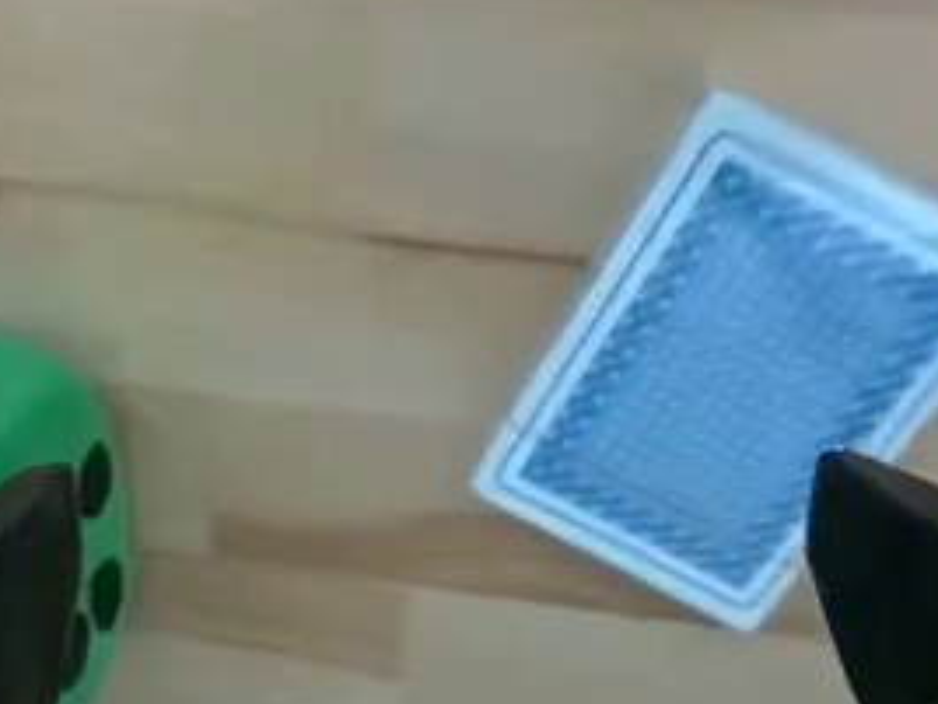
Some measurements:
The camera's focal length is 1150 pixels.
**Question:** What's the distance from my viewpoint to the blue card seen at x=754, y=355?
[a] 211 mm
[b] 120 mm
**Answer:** a

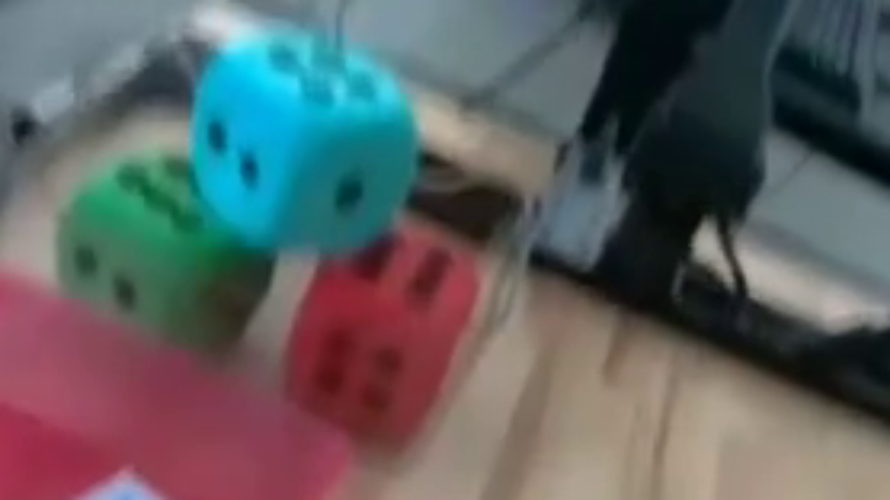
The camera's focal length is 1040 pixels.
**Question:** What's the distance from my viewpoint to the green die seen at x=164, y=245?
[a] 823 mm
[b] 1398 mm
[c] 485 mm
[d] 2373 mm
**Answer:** c

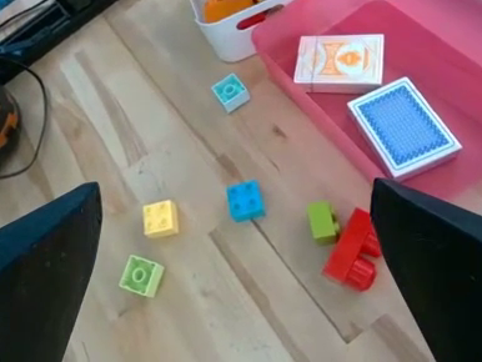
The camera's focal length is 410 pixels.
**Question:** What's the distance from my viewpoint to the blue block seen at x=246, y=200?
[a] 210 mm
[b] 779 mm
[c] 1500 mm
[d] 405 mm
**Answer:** d

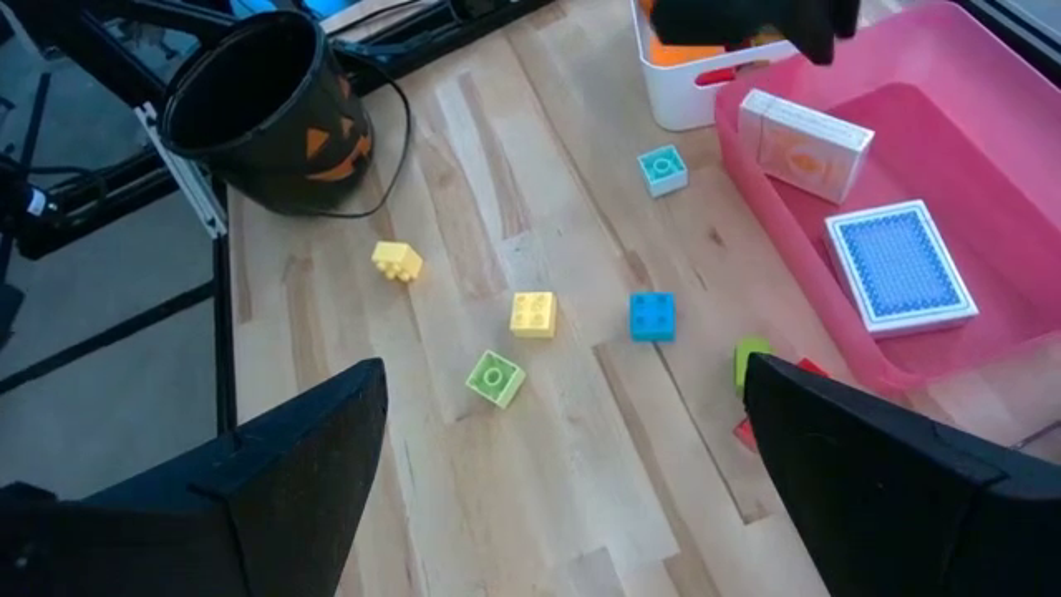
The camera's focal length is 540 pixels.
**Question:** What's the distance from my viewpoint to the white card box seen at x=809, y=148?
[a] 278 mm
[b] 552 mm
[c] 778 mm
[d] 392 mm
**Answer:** d

